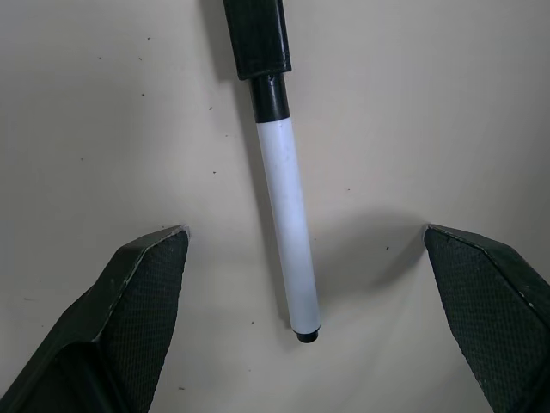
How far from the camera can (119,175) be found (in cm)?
9.2

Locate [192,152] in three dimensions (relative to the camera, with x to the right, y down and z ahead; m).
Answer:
(-0.023, -0.014, 0.091)

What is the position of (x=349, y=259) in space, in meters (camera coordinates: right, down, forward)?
(0.022, 0.016, 0.104)

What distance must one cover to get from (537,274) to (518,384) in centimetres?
2.1

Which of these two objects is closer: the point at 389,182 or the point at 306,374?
the point at 389,182

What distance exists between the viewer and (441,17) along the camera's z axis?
8.4 centimetres

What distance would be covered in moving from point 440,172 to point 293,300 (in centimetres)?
5.5

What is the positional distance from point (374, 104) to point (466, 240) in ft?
0.134

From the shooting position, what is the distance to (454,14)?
0.277ft

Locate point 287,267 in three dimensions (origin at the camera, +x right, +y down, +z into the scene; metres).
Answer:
(0.003, 0.017, 0.096)

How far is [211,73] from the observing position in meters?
0.085

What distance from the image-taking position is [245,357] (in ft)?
0.376

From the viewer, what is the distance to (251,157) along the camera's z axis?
0.303ft

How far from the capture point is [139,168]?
91mm

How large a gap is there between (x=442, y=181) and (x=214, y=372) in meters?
0.096

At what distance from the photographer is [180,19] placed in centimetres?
8.0

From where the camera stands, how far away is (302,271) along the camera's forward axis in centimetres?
9.6

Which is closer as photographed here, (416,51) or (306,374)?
(416,51)

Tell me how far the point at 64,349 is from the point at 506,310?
0.268 feet

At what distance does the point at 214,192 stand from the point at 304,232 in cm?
2.7

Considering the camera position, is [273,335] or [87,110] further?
[273,335]
